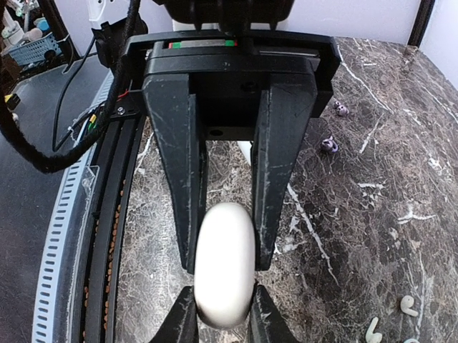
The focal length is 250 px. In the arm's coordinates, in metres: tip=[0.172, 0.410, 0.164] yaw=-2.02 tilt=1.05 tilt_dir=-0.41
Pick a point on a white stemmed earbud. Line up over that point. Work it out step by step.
White stemmed earbud: pixel (408, 301)
Where the gripper would land: (223, 296)
Offset right in the image ≈ 0.190 m
Offset up in the image ≈ -0.021 m
Image right, in the arm's axes = (cos(yaw), sin(yaw)) = (cos(-2.02), sin(-2.02)) = (-0.434, -0.901)
Image up, in the arm's axes = (-sin(yaw), cos(yaw)) = (0.901, -0.434)
Move = offset right × image right + offset up × image up = 0.190 × (-0.434, -0.901) + (-0.021) × (0.901, -0.434) = (-0.101, -0.162) m
Target = tip + move = (0.172, 0.410) + (-0.101, -0.162) = (0.071, 0.248) m
Distance to move = √((-0.101)² + (-0.162)²) = 0.191 m
Lined up already (within 0.02 m)? 0.191 ≥ 0.02, so no
